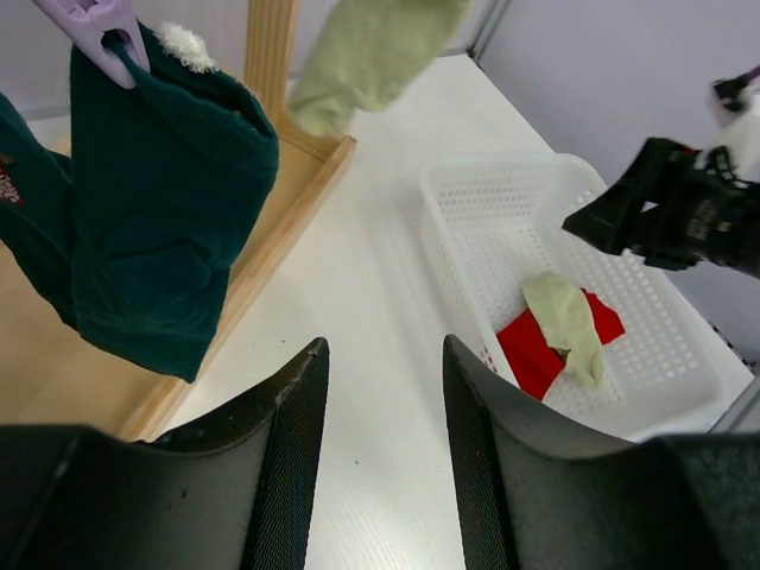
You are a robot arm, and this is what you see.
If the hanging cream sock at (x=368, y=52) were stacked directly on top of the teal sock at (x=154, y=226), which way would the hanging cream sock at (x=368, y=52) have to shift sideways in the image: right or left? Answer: Left.
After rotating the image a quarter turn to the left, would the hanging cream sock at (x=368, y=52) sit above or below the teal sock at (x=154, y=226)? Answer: Above.
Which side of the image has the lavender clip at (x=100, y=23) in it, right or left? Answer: Left.
